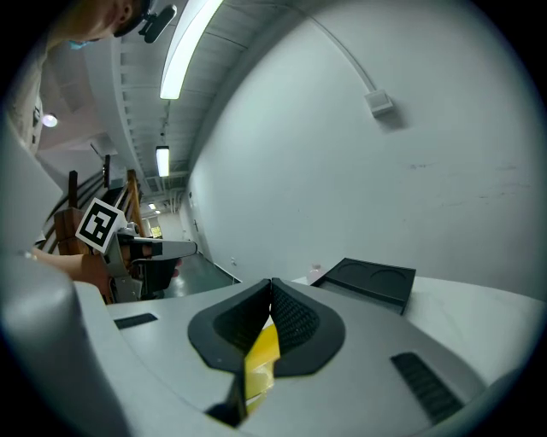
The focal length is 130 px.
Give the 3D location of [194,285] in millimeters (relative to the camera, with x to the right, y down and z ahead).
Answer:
(-1485, 1279, 2013)

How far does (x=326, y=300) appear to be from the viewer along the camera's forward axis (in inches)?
2.76

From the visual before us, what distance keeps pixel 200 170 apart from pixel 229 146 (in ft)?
3.931

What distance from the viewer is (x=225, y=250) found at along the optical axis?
1837 mm

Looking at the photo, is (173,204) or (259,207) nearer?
(259,207)

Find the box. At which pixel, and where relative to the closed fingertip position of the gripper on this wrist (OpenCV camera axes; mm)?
(372, 282), offset (219, 90, 116)

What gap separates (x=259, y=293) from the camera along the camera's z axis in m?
0.088

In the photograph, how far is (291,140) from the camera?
0.657 meters

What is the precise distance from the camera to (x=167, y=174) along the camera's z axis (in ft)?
7.622

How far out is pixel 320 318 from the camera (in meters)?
0.053

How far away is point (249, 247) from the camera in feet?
4.120

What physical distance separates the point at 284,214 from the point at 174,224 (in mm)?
4993

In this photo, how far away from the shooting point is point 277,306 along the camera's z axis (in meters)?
0.090

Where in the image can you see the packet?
(261, 363)

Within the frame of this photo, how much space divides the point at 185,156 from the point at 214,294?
3467 mm

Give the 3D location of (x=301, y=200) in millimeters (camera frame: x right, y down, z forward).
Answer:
(150, -93, 706)

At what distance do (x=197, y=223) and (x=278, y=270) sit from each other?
282.7 cm

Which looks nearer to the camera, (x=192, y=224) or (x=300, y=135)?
(x=300, y=135)
